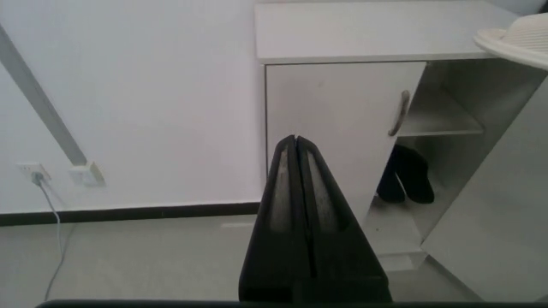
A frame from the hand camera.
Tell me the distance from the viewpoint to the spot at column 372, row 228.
From where the picture was taken, the spot at column 372, row 228 is about 0.846 metres away.

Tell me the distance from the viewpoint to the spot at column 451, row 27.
From where the picture was taken, the spot at column 451, row 27 is about 0.448 metres away.

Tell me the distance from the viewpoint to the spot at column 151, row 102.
From where the picture was taken, the spot at column 151, row 102 is about 0.692 metres away.

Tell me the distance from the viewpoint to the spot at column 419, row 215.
From where the picture was taken, the spot at column 419, row 215 is about 0.820 metres away.

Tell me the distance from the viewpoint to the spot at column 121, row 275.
From where the picture was taken, the spot at column 121, row 275 is about 0.866 metres away.

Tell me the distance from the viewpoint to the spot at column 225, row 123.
From where the picture was taken, the spot at column 225, row 123 is about 0.749 metres away.

